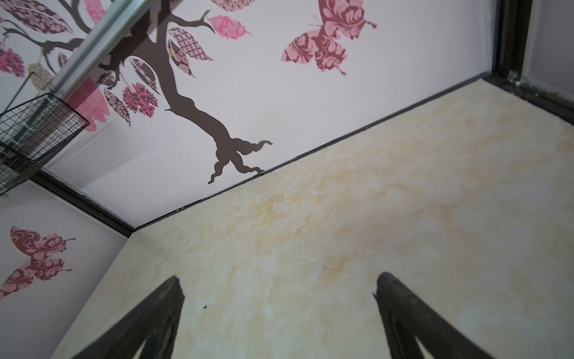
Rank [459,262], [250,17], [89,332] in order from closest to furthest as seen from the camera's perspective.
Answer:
[459,262]
[250,17]
[89,332]

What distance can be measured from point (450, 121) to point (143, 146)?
28.85 inches

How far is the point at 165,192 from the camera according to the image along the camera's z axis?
696mm

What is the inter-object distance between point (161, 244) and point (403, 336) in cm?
67.1

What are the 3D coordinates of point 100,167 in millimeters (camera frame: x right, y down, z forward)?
(-575, -10, 647)

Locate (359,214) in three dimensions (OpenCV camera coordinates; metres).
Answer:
(0.130, 0.066, 0.321)

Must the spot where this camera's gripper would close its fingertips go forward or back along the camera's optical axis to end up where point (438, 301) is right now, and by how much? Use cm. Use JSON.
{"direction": "forward", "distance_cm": 11.4}

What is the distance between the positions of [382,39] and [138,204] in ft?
2.873

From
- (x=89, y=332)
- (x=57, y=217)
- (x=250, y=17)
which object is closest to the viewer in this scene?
(x=250, y=17)

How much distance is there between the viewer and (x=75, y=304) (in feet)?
2.095

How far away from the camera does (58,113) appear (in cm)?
51.5

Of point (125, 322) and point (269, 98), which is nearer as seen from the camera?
point (125, 322)

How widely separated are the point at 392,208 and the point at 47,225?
38.73 inches

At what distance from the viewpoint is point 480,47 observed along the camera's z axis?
0.386 metres

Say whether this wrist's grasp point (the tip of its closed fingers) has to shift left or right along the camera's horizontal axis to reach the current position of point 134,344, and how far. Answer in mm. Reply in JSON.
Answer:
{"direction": "left", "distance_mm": 47}

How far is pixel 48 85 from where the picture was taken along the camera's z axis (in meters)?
0.452

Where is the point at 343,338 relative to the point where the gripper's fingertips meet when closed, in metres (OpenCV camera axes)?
(0.075, 0.129, 0.135)

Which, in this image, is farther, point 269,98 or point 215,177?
point 215,177

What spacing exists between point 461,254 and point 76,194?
1041 mm

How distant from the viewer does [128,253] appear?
68.1 cm

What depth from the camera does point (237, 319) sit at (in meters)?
0.314

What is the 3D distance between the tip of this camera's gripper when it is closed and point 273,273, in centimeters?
26.3

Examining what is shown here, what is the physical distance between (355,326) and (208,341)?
22.9cm

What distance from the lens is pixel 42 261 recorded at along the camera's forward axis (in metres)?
0.612

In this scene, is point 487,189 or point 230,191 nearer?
point 487,189

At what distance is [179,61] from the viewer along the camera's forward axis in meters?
0.443

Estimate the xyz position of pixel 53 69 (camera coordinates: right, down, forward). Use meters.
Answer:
(-0.520, -0.217, 0.463)
